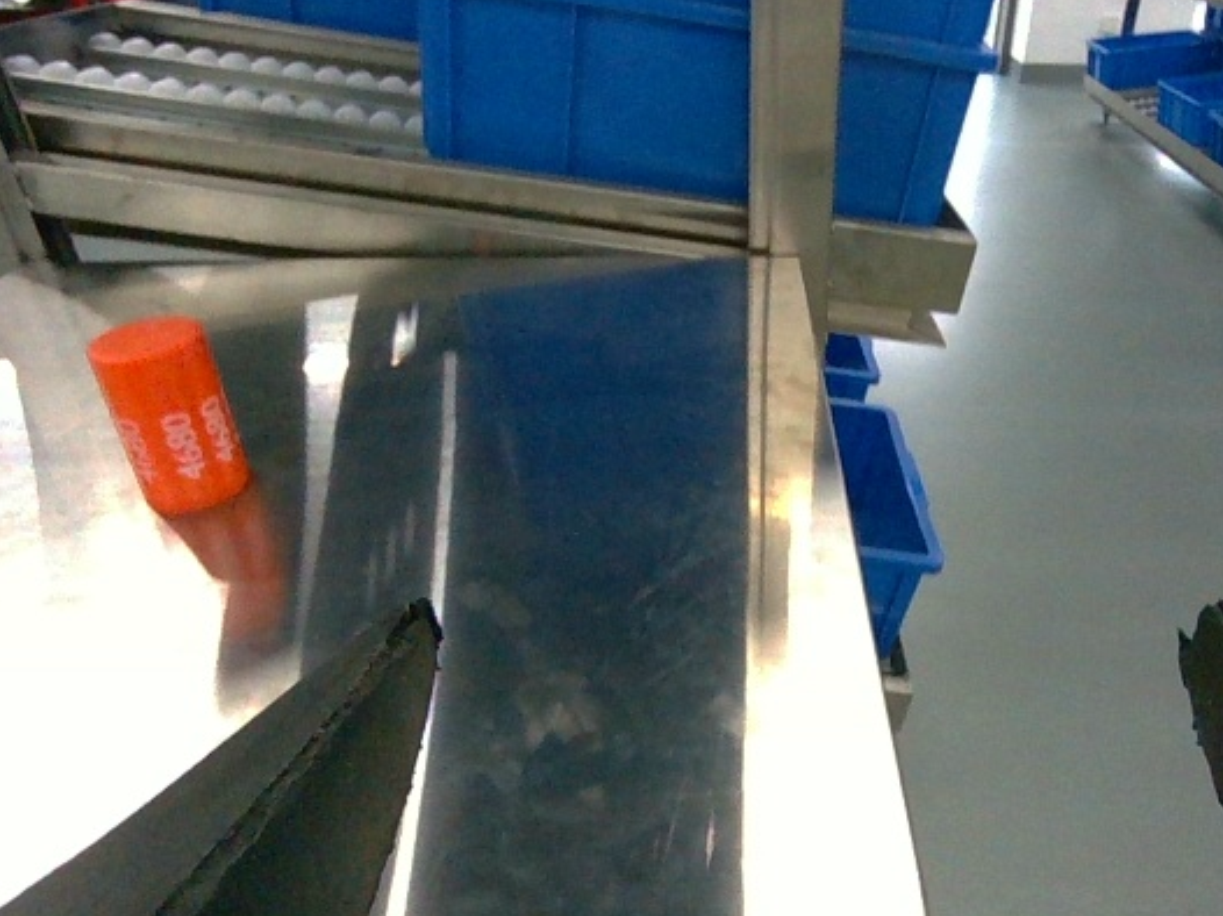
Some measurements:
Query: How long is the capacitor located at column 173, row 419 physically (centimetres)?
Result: 9.4 cm.
